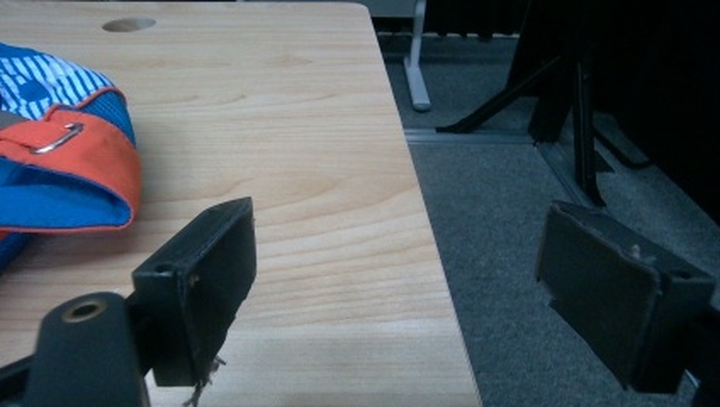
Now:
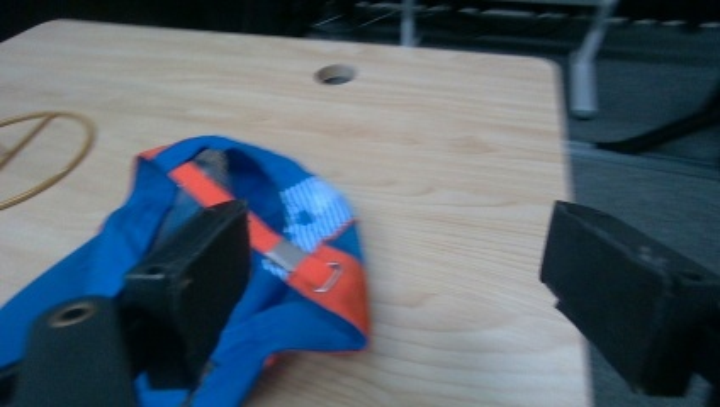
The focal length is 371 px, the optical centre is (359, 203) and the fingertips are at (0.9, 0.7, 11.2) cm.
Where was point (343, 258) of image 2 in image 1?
[90, 120]
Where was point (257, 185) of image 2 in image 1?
out of view
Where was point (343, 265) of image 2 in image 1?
[89, 125]
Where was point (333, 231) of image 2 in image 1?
[78, 100]
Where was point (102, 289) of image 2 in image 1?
out of view
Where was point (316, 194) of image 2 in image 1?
[54, 63]
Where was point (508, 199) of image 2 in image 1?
[330, 92]
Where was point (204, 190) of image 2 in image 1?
out of view
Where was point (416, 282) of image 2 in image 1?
[225, 173]
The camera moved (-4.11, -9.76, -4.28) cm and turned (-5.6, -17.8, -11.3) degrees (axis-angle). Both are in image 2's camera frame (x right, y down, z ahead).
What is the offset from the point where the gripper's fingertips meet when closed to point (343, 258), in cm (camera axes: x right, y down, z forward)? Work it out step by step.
Same point in image 1: (90, 120)
Lens distortion: small
Without the rotation = (90, 120) rotated by (5.6, 17.8, 11.3) degrees = (253, 61)
Shift in y = 61 - 258 = -197 px
Pixels from centre = 61 - 203 = -142 px
Depth = (focal length · move down - pixels from centre · move ahead) / shift = (371 · (-9.76) - (-142) · (-4.28)) / (-197) = (-3620.96 - 607.76) / (-197) = -4228.72 / (-197) = 21.5 cm
Right of the camera = (x - centre x) · depth / focal length = (343 - 359) · 21.5 / 371 = -0.9 cm
Down from the camera = (y - centre y) · depth / focal length = (258 - 203) · 21.5 / 371 = 3.2 cm
From the fingertips = (right, down, depth) - fingertips = (-0.9, 3.2, 21.5) - (0.9, 0.7, 11.2) = (-1.8, 2.5, 10.3) cm
Between the fingers? no
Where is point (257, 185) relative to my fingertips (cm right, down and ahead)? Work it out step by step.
Same point in image 1: out of view, so can't triangulate
Depth ≈ 28.1 cm
Right of the camera = (x - centre x) · depth / focal length = (257 - 359) · 28.1 / 371 = -7.7 cm
Down from the camera = (y - centre y) · depth / focal length = (185 - 203) · 28.1 / 371 = -1.4 cm
From the fingertips = (right, down, depth) - fingertips = (-7.7, -1.4, 28.1) - (0.9, 0.7, 11.2) = (-8.6, -2.1, 16.9) cm
Between the fingers? no
